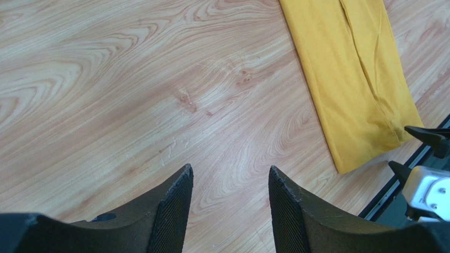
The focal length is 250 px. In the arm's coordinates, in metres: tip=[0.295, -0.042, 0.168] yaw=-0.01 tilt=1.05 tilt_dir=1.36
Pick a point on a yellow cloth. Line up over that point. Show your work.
Yellow cloth: at (340, 28)
Where the gripper would land: (185, 174)
Offset right in the image ≈ 0.245 m
Offset up in the image ≈ 0.241 m
Image right, in the arm's axes = (cos(yaw), sin(yaw)) = (cos(-0.01), sin(-0.01)) = (1.000, -0.010)
Image up, in the arm's axes = (-sin(yaw), cos(yaw)) = (0.010, 1.000)
Move = offset right · image right + offset up · image up = 0.245 · (1.000, -0.010) + 0.241 · (0.010, 1.000) = (0.247, 0.239) m
Goal = tip + move = (0.295, -0.042) + (0.247, 0.239) = (0.542, 0.197) m
Distance to move = √(0.247² + 0.239²) = 0.344 m
Lined up before the move (within 0.02 m)? 0.344 ≥ 0.02, so no
